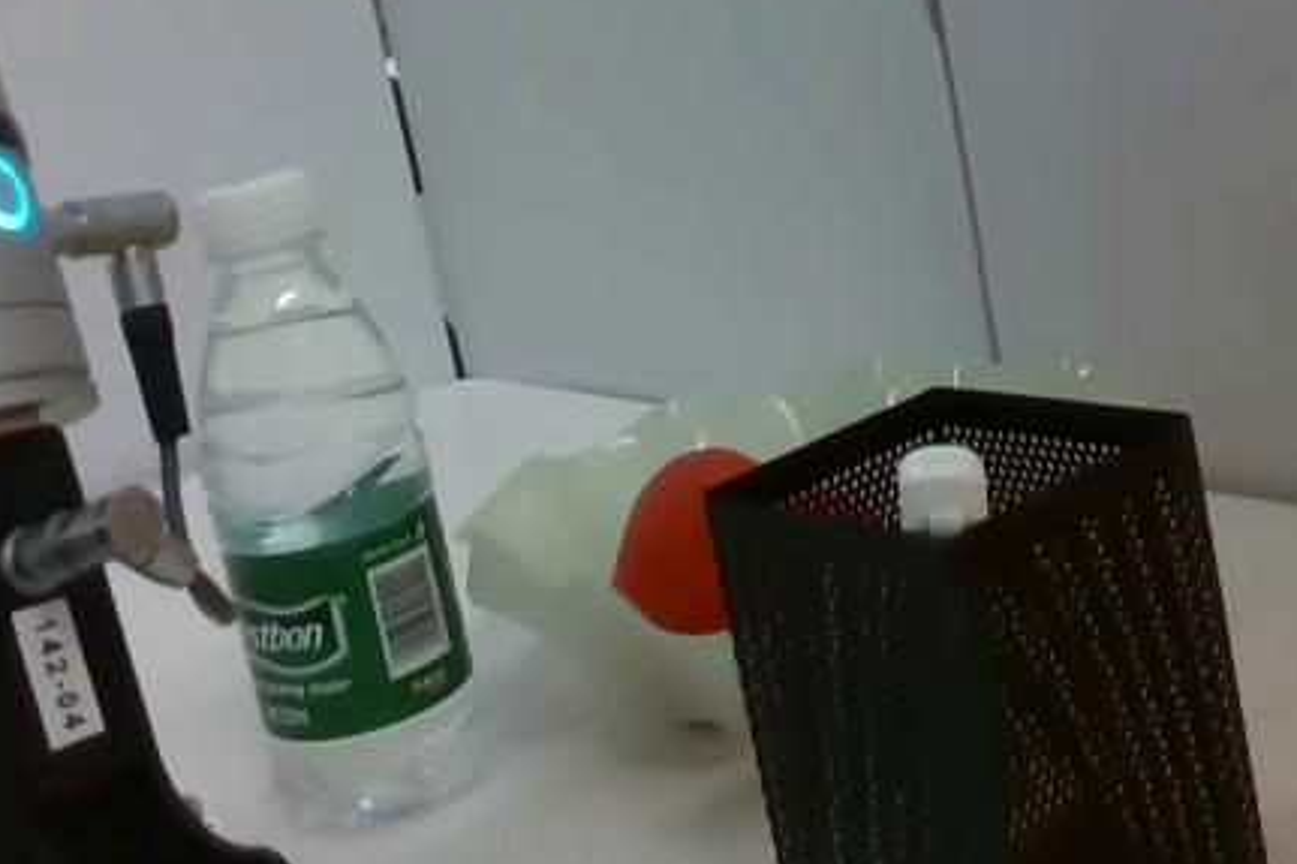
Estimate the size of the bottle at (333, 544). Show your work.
Real span ≈ 17.7 cm
Edges: (247, 186), (399, 818)
Apparent span = √((399 - 247)² + (818 - 186)²) = 650 px
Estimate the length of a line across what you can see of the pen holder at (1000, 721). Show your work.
Real span ≈ 9.7 cm
Edges: (749, 718), (1226, 634)
Apparent span = √((1226 - 749)² + (718 - 634)²) = 484 px
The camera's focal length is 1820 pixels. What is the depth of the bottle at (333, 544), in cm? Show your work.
Distance = focal length · real span / apparent span = 1820 · 17.7 / 650 = 49.6 cm
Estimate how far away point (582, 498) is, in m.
0.609
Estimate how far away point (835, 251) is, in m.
0.763
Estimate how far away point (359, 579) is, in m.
0.486
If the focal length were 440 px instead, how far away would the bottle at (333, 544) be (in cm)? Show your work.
Distance = focal length · real span / apparent span = 440 · 17.7 / 650 = 12.0 cm
